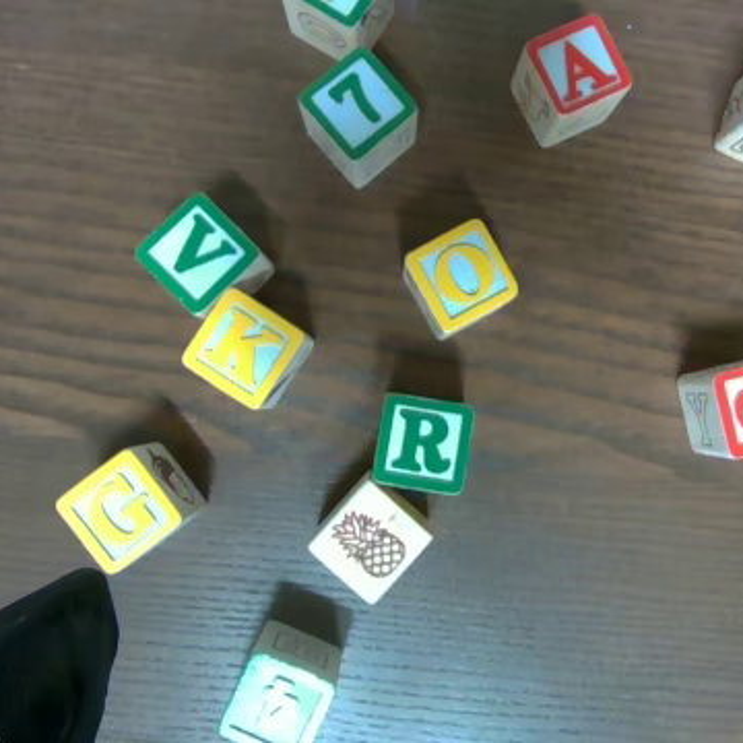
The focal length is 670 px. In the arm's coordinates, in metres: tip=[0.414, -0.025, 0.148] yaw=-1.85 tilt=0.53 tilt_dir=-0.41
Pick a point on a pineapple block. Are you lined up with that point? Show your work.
Pineapple block: at (374, 537)
Spot straight below the gripper: (398, 501)
Offset right in the image ~ -0.008 m
Offset up in the image ~ -0.013 m
Image right, in the arm's axes = (cos(yaw), sin(yaw)) = (cos(-1.85), sin(-1.85)) = (-0.276, -0.961)
Image up, in the arm's axes = (-sin(yaw), cos(yaw)) = (0.961, -0.276)
Move = offset right * image right + offset up * image up = -0.008 * (-0.276, -0.961) + (-0.013) * (0.961, -0.276) = (-0.010, 0.011) m
Goal = tip + move = (0.414, -0.025) + (-0.010, 0.011) = (0.404, -0.014) m
Distance to move = sqrt((-0.010)**2 + 0.011**2) = 0.015 m
Lined up (within 0.02 m)? 0.015 < 0.02, so yes
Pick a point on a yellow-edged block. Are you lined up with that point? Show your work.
Yellow-edged block: at (461, 281)
Spot straight below the gripper: (398, 501)
Offset right in the image ~ 0.020 m
Offset up in the image ~ 0.072 m
Image right, in the arm's axes = (cos(yaw), sin(yaw)) = (cos(-1.85), sin(-1.85)) = (-0.276, -0.961)
Image up, in the arm's axes = (-sin(yaw), cos(yaw)) = (0.961, -0.276)
Move = offset right * image right + offset up * image up = 0.020 * (-0.276, -0.961) + 0.072 * (0.961, -0.276) = (0.064, -0.039) m
Goal = tip + move = (0.414, -0.025) + (0.064, -0.039) = (0.478, -0.064) m
Distance to move = sqrt(0.064**2 + (-0.039)**2) = 0.075 m
Lined up (within 0.02 m)? 0.075 >= 0.02, so no
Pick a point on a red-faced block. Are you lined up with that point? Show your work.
Red-faced block: at (741, 399)
Spot straight below the gripper: (398, 501)
Offset right in the image ~ 0.116 m
Offset up in the image ~ 0.034 m
Image right, in the arm's axes = (cos(yaw), sin(yaw)) = (cos(-1.85), sin(-1.85)) = (-0.276, -0.961)
Image up, in the arm's axes = (-sin(yaw), cos(yaw)) = (0.961, -0.276)
Move = offset right * image right + offset up * image up = 0.116 * (-0.276, -0.961) + 0.034 * (0.961, -0.276) = (0.001, -0.121) m
Goal = tip + move = (0.414, -0.025) + (0.001, -0.121) = (0.415, -0.146) m
Distance to move = sqrt(0.001**2 + (-0.121)**2) = 0.121 m
Lined up (within 0.02 m)? 0.121 >= 0.02, so no
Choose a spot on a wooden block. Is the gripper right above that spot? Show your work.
Wooden block: at (135, 498)
Spot straight below the gripper: (398, 501)
Offset right in the image ~ -0.084 m
Offset up in the image ~ 0.000 m
Image right, in the arm's axes = (cos(yaw), sin(yaw)) = (cos(-1.85), sin(-1.85)) = (-0.276, -0.961)
Image up, in the arm's axes = (-sin(yaw), cos(yaw)) = (0.961, -0.276)
Move = offset right * image right + offset up * image up = -0.084 * (-0.276, -0.961) + 0.000 * (0.961, -0.276) = (0.023, 0.081) m
Goal = tip + move = (0.414, -0.025) + (0.023, 0.081) = (0.437, 0.056) m
Distance to move = sqrt(0.023**2 + 0.081**2) = 0.084 m
Lined up (within 0.02 m)? 0.084 >= 0.02, so no
